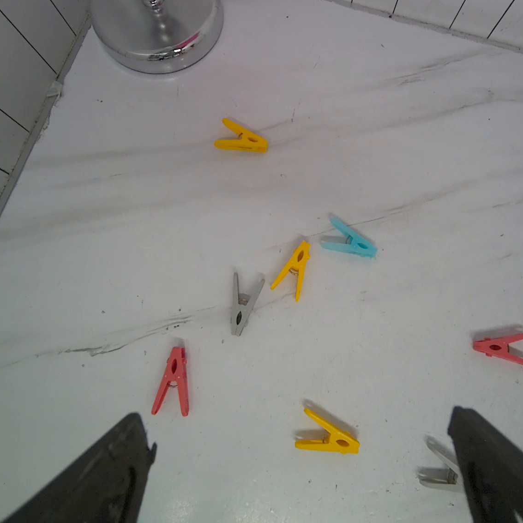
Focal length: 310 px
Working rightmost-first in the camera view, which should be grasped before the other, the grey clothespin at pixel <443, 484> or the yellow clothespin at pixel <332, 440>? the grey clothespin
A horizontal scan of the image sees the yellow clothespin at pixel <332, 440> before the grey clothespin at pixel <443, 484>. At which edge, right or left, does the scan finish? right
